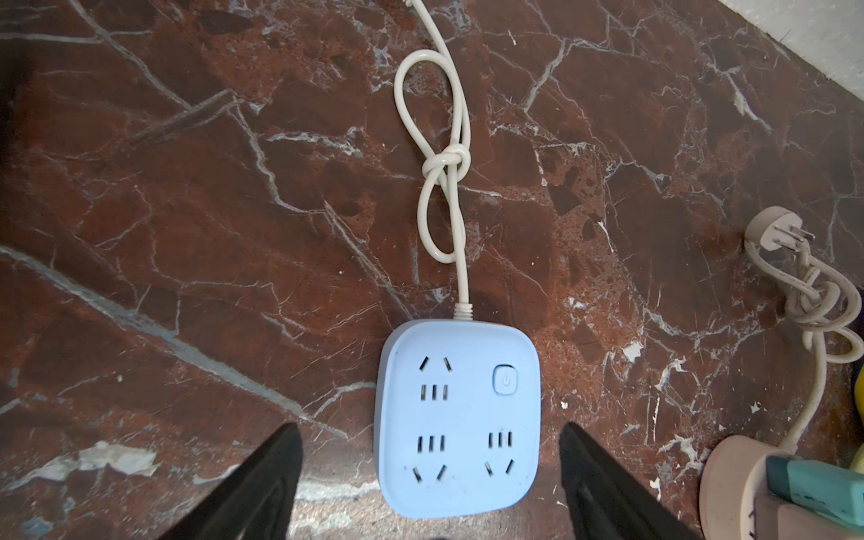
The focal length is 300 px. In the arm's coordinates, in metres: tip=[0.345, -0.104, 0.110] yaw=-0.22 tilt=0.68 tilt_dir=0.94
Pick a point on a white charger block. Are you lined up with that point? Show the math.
White charger block: at (457, 396)
Going straight down, the gripper lands at: (389, 390)
Gap right in the image ≈ 0.038 m
Gap up in the image ≈ -0.006 m
Image right, in the arm's axes = (cos(yaw), sin(yaw)) = (cos(-0.22), sin(-0.22)) = (0.976, -0.218)
Image up, in the arm's axes = (-sin(yaw), cos(yaw)) = (0.218, 0.976)
Move = gap right × image right + gap up × image up = 0.038 × (0.976, -0.218) + (-0.006) × (0.218, 0.976) = (0.036, -0.014) m
Target = tip + move = (0.345, -0.104) + (0.036, -0.014) = (0.381, -0.118) m
Length of the move = √(0.036² + (-0.014)²) = 0.039 m
Lined up (within 0.02 m)? 0.039 ≥ 0.02, so no
